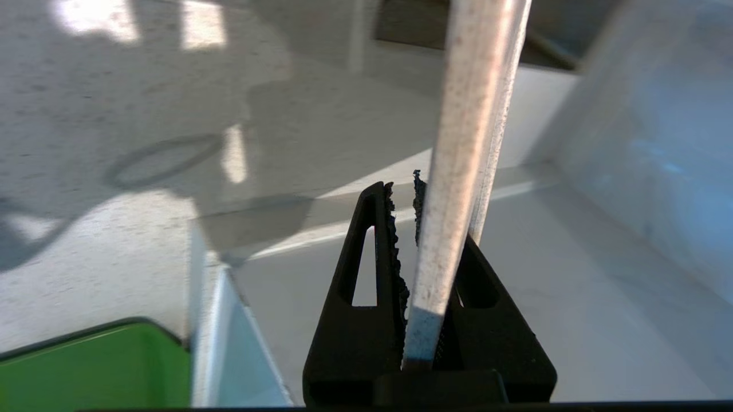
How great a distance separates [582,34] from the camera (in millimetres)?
542

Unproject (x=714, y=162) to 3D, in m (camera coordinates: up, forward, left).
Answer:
(0.059, 0.463, -0.451)

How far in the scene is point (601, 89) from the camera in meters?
0.599

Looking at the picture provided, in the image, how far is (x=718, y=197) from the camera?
46.1cm

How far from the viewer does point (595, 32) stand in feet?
1.788

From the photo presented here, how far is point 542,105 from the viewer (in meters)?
0.547

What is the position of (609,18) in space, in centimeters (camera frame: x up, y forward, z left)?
(28.2, 53.4, -36.2)

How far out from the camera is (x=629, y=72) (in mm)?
552

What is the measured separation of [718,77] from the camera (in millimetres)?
458

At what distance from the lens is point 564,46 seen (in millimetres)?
539

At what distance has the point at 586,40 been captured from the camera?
1.799ft
